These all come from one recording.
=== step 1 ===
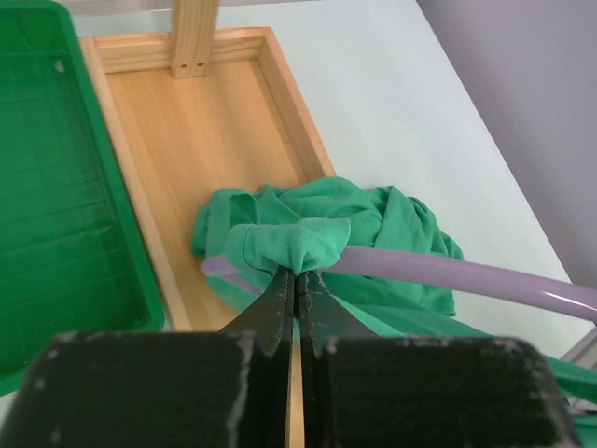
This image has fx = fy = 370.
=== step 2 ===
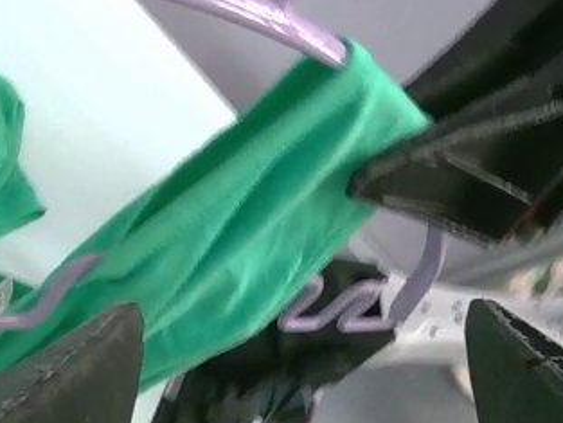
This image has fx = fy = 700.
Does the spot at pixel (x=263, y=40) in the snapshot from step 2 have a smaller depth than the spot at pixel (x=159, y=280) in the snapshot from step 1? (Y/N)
N
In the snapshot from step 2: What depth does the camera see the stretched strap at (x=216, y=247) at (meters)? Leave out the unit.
0.215
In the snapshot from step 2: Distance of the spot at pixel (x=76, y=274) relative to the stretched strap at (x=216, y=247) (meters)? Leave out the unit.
0.041
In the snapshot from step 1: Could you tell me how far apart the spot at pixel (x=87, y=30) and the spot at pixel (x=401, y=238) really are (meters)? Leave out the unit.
0.477
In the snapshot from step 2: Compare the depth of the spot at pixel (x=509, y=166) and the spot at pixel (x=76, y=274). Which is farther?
spot at pixel (x=509, y=166)
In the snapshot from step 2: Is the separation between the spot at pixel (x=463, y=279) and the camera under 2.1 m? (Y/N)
Y
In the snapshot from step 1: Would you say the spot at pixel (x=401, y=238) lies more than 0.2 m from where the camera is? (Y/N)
Y
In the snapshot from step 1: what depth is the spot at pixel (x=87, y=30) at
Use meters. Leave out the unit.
0.460
